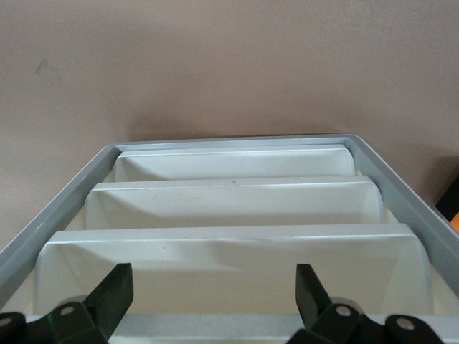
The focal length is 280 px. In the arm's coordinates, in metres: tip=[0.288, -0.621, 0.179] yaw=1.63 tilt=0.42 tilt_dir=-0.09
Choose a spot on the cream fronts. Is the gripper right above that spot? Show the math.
Cream fronts: at (229, 247)
Going straight down, the gripper lands at: (214, 280)
Offset right in the image: about 0.008 m
Offset up in the image: about 0.001 m
Image right, in the arm's axes = (cos(yaw), sin(yaw)) = (cos(1.63), sin(1.63)) = (-0.059, 0.998)
Image up, in the arm's axes = (-sin(yaw), cos(yaw)) = (-0.998, -0.059)
Move = offset right * image right + offset up * image up = 0.008 * (-0.059, 0.998) + 0.001 * (-0.998, -0.059) = (-0.001, 0.008) m
Goal = tip + move = (0.288, -0.621) + (-0.001, 0.008) = (0.287, -0.613) m
Length of the move = sqrt((-0.001)^2 + 0.008^2) = 0.008 m
Lined up (within 0.02 m)? 0.008 < 0.02, so yes
